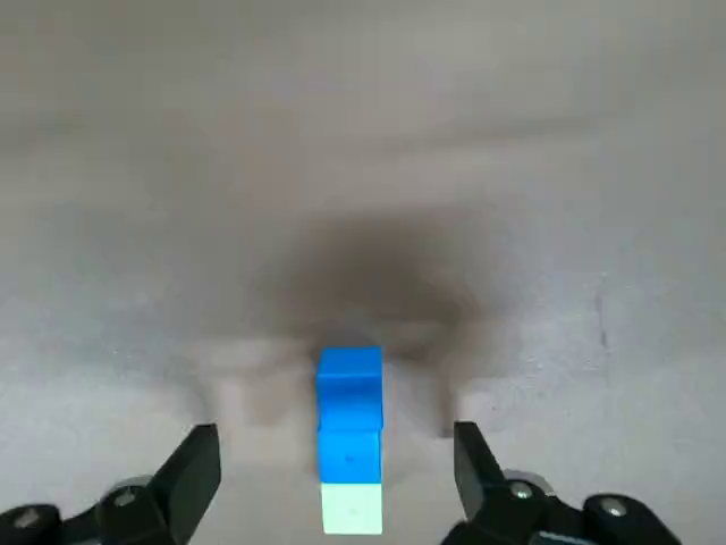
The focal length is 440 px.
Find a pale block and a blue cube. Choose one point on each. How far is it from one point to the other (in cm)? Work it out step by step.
Pale block: pixel (351, 508), depth ≈ 13.7 cm
Blue cube: pixel (351, 392), depth ≈ 12.9 cm
Gap across the image ≈ 3.8 cm
Depth gap = 13.7 - 12.9 = 0.8 cm
Straight-line distance = sqrt(gap across the image^2 + depth gap^2) = sqrt(3.8^2 + 0.8^2) = 3.9 cm
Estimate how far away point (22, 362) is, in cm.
15.7
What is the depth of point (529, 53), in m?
0.129
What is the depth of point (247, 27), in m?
0.130
